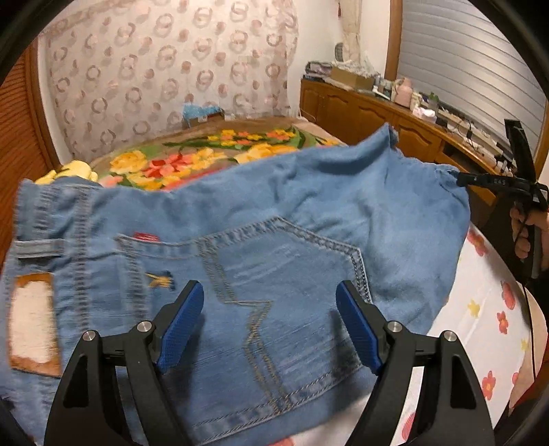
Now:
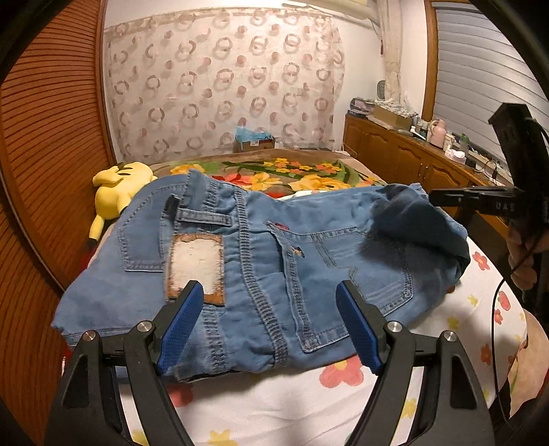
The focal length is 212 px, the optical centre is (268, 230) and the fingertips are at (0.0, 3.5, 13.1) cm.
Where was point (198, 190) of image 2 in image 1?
[29, 210]
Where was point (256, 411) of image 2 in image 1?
out of view
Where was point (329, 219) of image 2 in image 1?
[231, 210]
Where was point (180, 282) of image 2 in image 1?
[16, 347]
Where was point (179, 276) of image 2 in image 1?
[16, 339]
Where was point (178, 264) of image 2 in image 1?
[15, 322]
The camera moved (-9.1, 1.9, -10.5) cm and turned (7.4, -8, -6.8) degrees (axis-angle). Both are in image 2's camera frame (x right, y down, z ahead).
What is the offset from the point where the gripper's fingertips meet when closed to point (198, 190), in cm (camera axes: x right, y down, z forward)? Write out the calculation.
Same point in image 1: (29, 210)
Lens distortion: too large to triangulate
Depth ≈ 21.1 cm
Right of the camera ≈ -7.3 cm
Down from the camera ≈ -4.2 cm
From the fingertips = (right, down, depth) - fingertips = (-7.3, -4.2, 21.1) - (0.0, 3.5, 13.1) = (-7.3, -7.7, 8.0) cm
Would the fingertips close on that exact spot? no
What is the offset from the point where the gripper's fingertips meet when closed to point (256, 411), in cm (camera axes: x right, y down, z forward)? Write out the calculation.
Same point in image 1: out of view, so can't triangulate
Depth ≈ 13.2 cm
Right of the camera ≈ -1.0 cm
Down from the camera ≈ 15.4 cm
From the fingertips = (right, down, depth) - fingertips = (-1.0, 15.4, 13.2) - (0.0, 3.5, 13.1) = (-1.0, 11.9, 0.1) cm
Would the fingertips close on that exact spot? no
